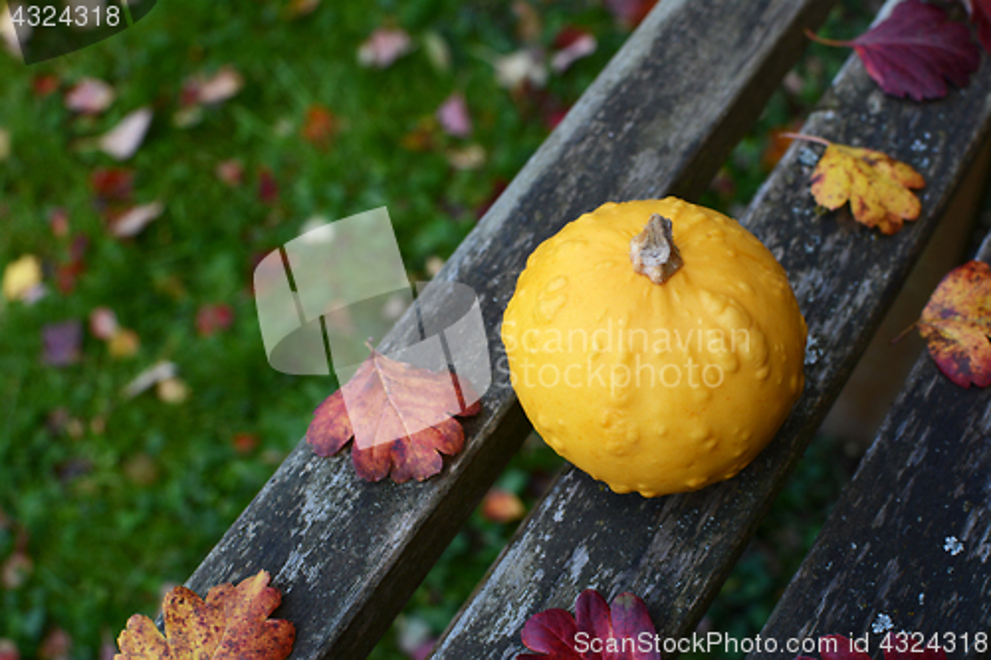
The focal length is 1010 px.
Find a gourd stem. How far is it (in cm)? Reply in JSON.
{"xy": [655, 250], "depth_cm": 31.8}
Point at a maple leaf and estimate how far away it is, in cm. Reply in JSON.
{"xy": [213, 625], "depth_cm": 34.3}
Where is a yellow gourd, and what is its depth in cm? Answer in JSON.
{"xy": [657, 345], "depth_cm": 31.6}
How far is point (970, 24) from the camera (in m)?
0.428
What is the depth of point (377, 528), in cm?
35.8
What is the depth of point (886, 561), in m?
0.347
